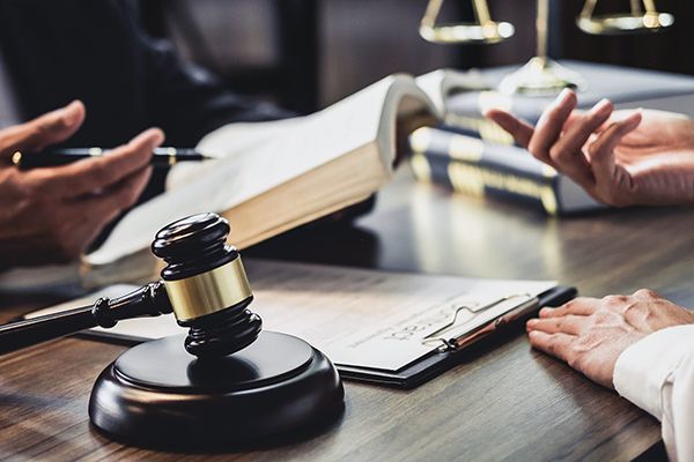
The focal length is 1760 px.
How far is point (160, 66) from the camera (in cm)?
147.3
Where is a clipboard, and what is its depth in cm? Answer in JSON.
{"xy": [456, 344], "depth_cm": 86.4}
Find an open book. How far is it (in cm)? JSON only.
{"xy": [286, 168], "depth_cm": 102.4}
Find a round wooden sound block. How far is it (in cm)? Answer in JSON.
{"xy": [216, 394], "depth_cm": 77.5}
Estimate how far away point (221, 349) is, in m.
0.800
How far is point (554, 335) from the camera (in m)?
0.867
